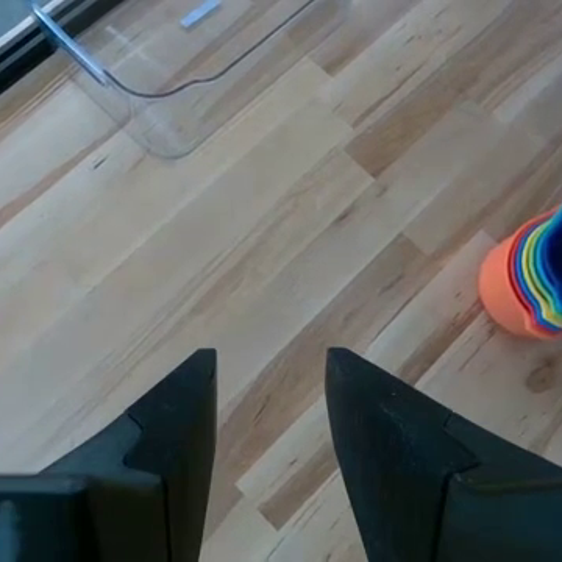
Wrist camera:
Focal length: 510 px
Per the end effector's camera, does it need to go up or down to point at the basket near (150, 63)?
up
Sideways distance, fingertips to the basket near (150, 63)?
3.2 in to the left
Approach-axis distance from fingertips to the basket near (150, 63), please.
around 15.0 in
